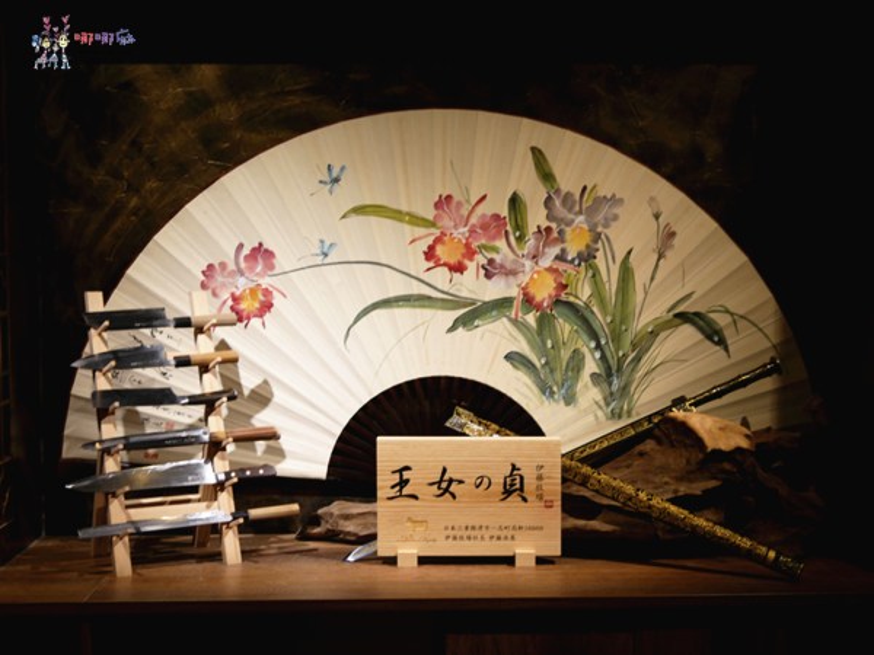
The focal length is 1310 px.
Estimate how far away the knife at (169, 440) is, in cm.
234.5
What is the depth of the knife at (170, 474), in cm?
231.5
